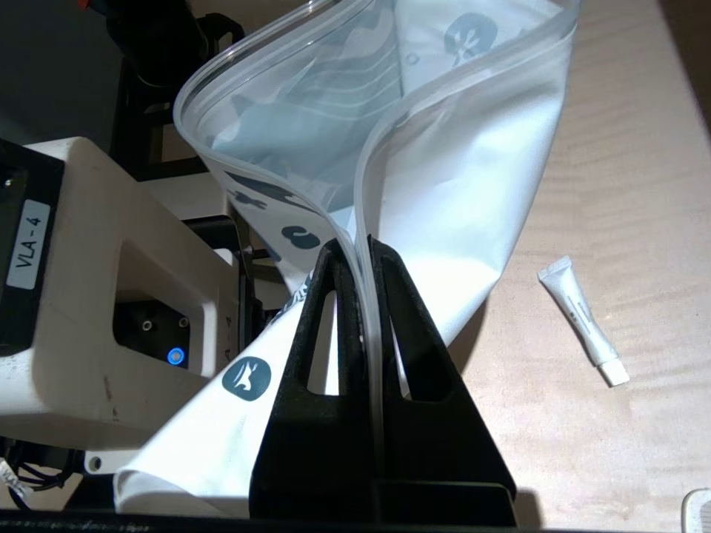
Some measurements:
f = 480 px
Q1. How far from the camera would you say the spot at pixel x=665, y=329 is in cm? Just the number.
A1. 27.1

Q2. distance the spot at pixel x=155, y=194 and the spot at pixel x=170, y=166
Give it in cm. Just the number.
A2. 3.7

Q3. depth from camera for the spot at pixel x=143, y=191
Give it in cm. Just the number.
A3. 28.9

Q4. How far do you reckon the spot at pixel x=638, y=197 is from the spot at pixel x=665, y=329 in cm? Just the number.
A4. 8.0

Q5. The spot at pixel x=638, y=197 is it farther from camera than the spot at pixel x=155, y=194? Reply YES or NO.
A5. NO

